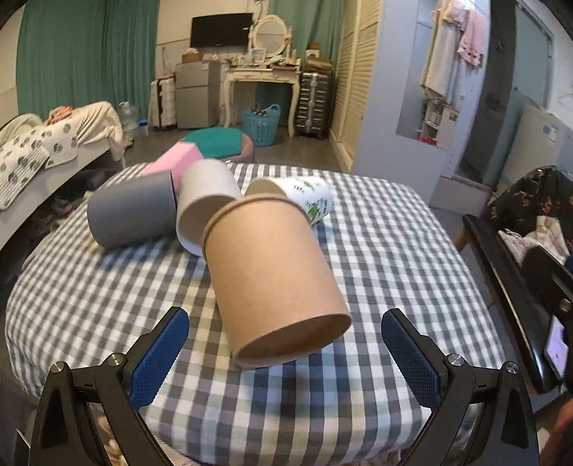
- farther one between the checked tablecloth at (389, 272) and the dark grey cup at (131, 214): the checked tablecloth
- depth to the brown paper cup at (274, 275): 11.9 cm
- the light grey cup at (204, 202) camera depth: 19.1 cm
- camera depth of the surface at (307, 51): 202.1 cm
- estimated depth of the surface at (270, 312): 10.7 cm
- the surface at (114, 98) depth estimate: 237.6 cm
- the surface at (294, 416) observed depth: 11.7 cm
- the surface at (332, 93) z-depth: 216.5 cm
